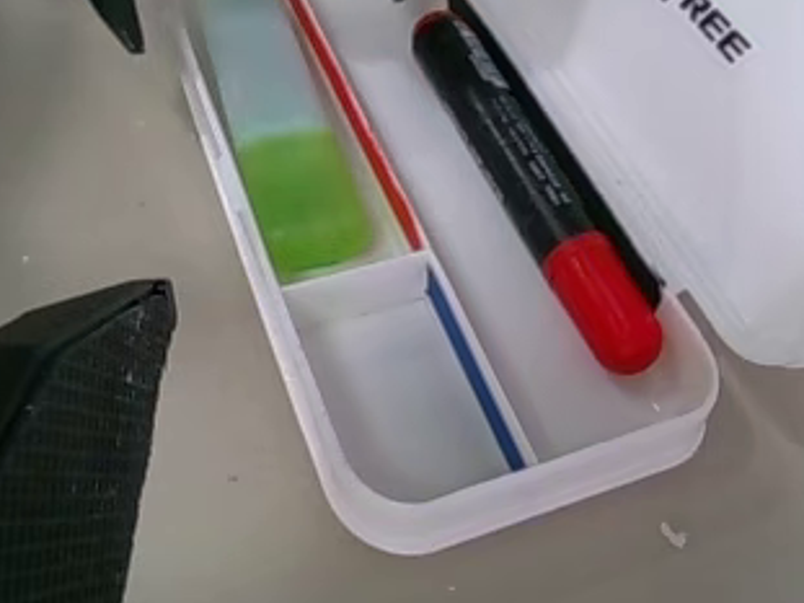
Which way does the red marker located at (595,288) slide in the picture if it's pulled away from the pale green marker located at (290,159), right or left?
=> right
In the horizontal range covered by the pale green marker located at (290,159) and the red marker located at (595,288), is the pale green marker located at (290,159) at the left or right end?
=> left
